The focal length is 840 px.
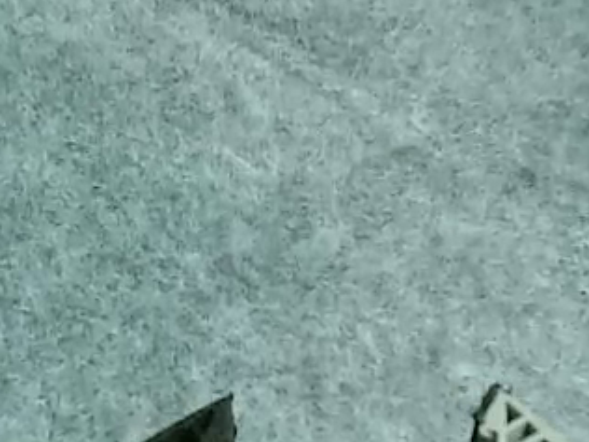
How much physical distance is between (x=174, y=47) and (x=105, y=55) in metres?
0.01

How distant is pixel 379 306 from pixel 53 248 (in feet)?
0.23

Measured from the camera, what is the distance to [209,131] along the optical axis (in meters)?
0.18

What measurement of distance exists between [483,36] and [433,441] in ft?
0.29

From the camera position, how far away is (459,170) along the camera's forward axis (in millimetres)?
182

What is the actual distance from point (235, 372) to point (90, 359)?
0.03 metres

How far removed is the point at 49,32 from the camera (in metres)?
0.19

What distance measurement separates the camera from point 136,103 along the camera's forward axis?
18.3cm

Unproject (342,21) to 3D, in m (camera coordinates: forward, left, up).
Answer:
(0.190, -0.010, 0.043)

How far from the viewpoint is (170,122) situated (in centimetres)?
18.2

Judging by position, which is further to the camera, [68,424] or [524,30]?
[524,30]

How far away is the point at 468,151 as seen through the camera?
0.602 feet

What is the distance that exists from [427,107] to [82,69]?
0.245 feet

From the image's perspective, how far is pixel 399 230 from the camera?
7.02 inches

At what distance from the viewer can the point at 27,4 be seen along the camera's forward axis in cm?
18.8

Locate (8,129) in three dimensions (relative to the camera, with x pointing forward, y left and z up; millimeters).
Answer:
(181, 61, 19)

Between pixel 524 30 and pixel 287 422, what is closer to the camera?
pixel 287 422

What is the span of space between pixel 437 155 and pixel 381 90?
1.9cm

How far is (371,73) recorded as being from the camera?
0.614 ft

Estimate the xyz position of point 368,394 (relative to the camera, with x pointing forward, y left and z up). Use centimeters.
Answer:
(16.9, -1.5, -3.5)
